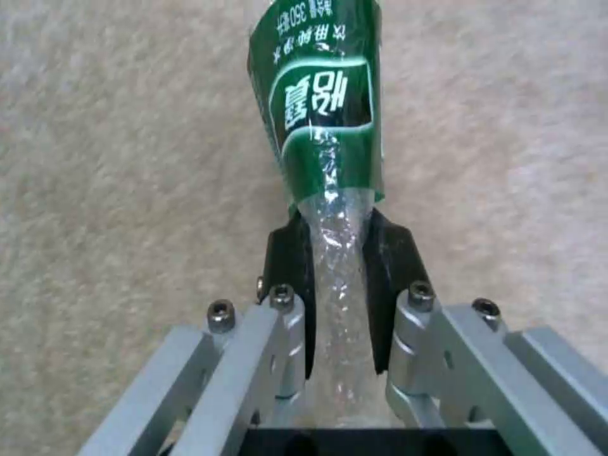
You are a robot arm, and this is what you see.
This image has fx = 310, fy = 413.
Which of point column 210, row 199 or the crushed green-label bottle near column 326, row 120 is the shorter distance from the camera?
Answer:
crushed green-label bottle near column 326, row 120
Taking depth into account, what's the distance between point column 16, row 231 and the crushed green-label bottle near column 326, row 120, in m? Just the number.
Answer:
0.147
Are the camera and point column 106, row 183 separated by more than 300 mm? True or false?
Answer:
false
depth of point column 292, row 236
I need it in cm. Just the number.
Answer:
10.7
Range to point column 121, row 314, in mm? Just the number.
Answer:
142
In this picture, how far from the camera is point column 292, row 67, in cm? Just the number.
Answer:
11.4
